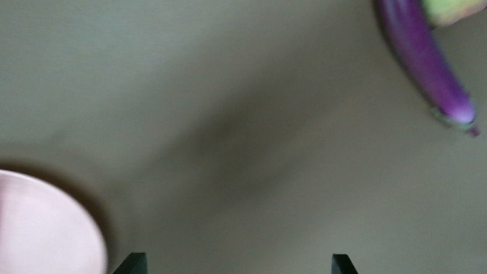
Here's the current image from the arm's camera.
How far would the fingers have to move in a straight line to touch the pink plate @ (44, 247)?
A) 17.0 cm
B) 26.7 cm
=> B
